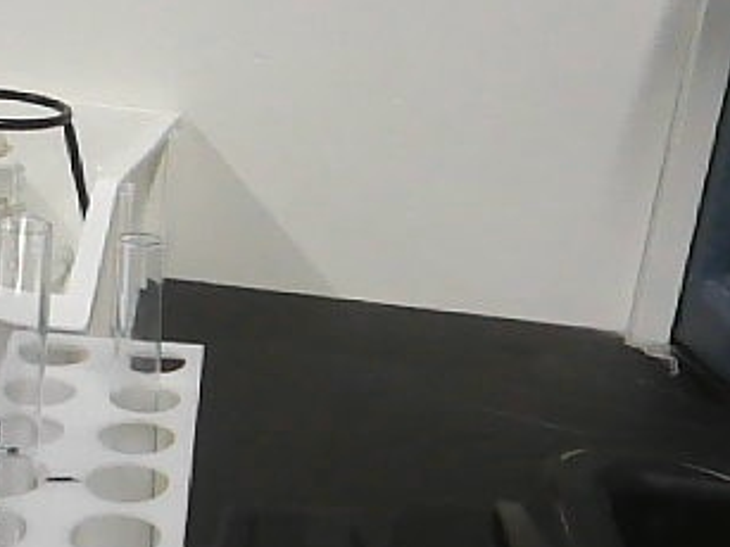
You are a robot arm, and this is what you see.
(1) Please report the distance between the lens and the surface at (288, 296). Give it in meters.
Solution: roughly 0.785 metres
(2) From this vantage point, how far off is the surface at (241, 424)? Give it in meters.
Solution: roughly 0.596 metres
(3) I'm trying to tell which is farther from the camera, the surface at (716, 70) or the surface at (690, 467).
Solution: the surface at (716, 70)
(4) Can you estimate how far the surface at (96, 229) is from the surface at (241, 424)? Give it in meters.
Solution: roughly 0.122 metres
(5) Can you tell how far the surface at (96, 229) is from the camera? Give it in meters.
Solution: roughly 0.565 metres
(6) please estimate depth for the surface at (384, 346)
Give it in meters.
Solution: roughly 0.719 metres
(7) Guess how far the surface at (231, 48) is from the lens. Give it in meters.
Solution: roughly 0.740 metres
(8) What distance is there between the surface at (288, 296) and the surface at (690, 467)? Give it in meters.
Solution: roughly 0.293 metres
